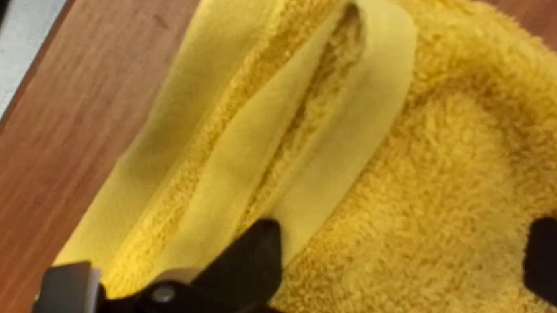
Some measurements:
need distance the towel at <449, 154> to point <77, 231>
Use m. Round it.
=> 0.12 m
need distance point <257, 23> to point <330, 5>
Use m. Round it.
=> 0.02 m
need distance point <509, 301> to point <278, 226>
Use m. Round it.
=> 0.07 m
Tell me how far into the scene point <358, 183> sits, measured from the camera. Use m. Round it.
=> 0.14 m
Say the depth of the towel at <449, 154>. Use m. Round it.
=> 0.13 m
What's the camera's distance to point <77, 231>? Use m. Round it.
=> 0.16 m
